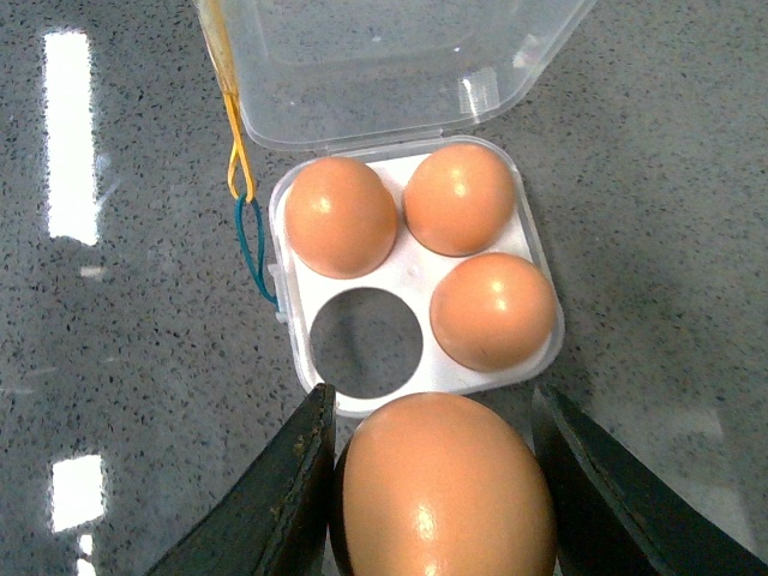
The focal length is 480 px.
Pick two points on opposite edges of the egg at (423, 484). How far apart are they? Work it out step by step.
Actual size ≈ 3.7 cm
Edge pixels: (335, 484), (545, 484)
Size in pixels = 545 − 335 = 210 px
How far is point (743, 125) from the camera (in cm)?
25.5
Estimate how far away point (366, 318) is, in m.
0.20
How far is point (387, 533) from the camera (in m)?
0.07
